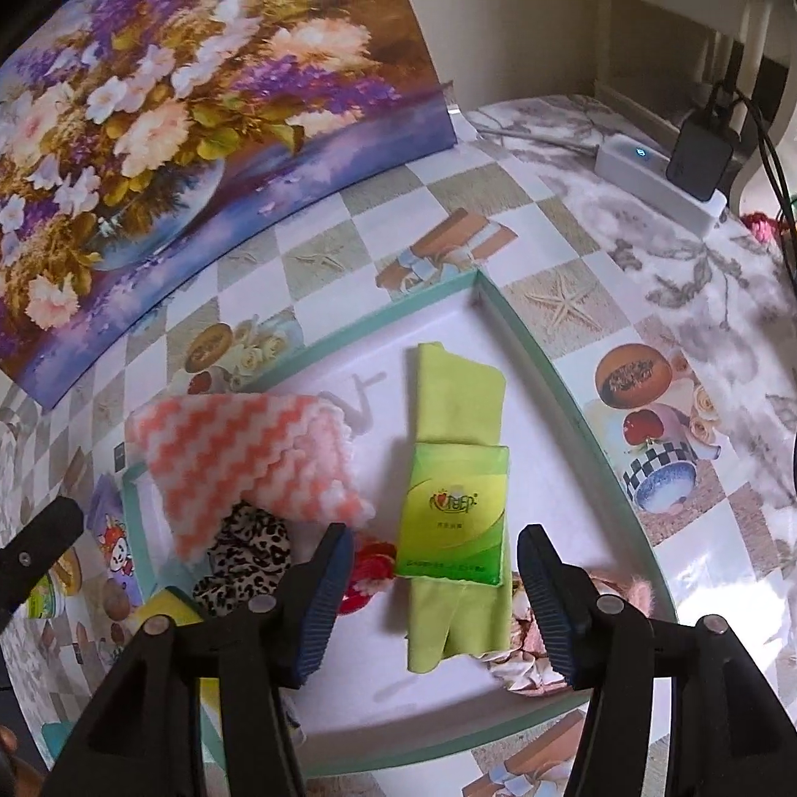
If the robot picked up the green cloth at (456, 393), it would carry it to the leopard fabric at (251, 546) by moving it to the left in the frame.
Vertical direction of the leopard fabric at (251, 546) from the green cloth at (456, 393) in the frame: down
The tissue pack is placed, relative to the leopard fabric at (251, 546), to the right in this shot.
